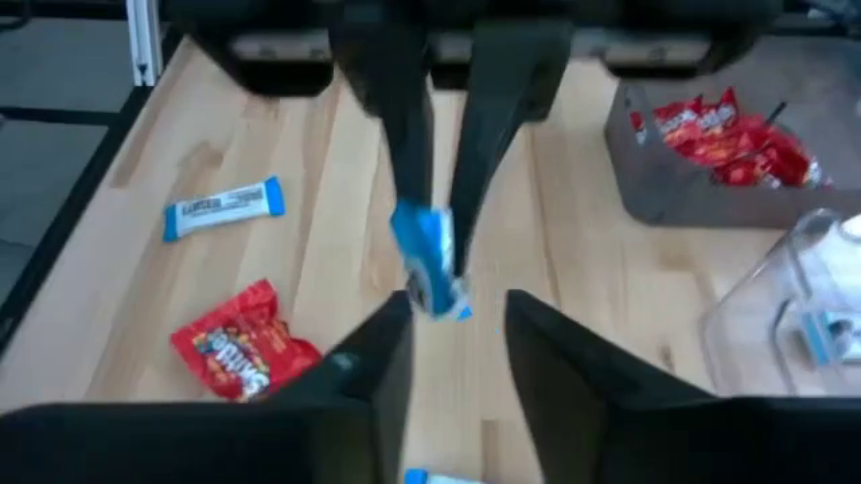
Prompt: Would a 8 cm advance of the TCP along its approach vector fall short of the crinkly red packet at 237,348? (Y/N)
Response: Y.

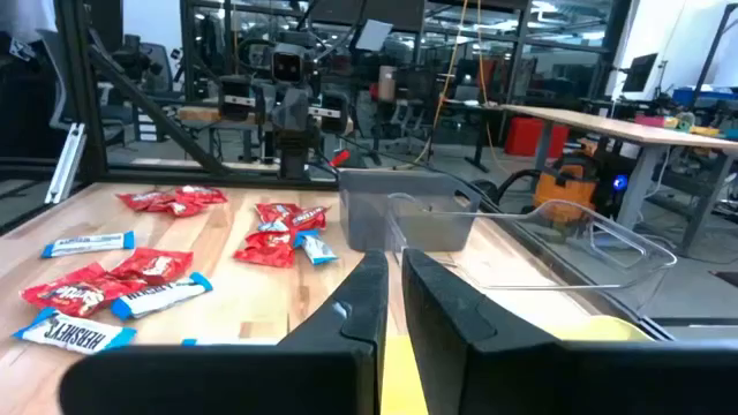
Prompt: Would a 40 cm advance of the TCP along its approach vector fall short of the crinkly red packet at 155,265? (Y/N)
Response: N.

